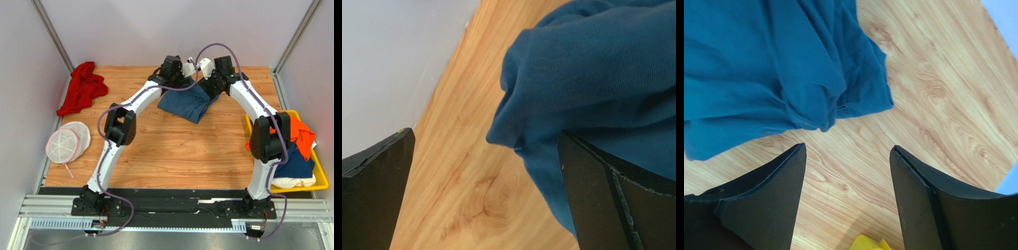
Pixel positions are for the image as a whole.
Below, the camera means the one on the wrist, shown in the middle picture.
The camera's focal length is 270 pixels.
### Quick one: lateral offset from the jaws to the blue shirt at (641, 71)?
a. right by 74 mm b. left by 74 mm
a. right by 74 mm

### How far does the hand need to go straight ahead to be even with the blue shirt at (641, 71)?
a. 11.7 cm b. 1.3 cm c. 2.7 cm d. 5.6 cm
b. 1.3 cm

